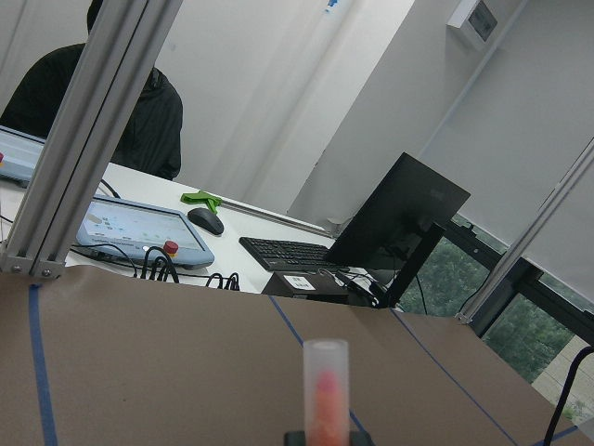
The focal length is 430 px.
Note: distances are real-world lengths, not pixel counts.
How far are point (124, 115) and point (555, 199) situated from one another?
1132 millimetres

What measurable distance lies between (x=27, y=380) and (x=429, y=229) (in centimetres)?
97.4

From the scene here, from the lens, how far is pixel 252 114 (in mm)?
2731

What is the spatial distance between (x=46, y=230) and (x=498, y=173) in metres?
2.459

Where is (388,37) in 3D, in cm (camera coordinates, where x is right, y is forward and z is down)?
(46.1, 217.2, -94.4)

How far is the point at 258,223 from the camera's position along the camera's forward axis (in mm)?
1449

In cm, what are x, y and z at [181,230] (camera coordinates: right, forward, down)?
(-27.3, 101.9, 1.4)

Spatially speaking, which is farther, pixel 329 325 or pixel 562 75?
pixel 562 75

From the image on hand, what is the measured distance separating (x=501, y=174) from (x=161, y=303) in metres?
2.322

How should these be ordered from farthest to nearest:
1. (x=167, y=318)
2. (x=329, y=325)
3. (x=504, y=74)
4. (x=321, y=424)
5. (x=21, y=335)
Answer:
1. (x=504, y=74)
2. (x=329, y=325)
3. (x=167, y=318)
4. (x=21, y=335)
5. (x=321, y=424)

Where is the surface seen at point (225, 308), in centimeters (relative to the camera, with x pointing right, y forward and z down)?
(-11.4, 68.3, 13.3)

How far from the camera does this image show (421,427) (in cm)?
68.9

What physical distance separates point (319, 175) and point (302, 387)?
74.58 inches

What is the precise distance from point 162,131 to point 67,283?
1.113 metres

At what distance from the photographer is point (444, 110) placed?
2.654 m

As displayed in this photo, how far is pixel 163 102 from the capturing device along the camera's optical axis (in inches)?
60.56

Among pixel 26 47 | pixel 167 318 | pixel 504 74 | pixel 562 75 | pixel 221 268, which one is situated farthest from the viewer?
pixel 504 74

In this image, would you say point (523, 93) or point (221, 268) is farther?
point (523, 93)

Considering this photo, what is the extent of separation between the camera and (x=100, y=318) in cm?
52.0

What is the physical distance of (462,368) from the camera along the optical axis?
998 mm

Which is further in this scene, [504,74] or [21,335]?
[504,74]

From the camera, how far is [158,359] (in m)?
0.512

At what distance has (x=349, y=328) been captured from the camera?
864 millimetres
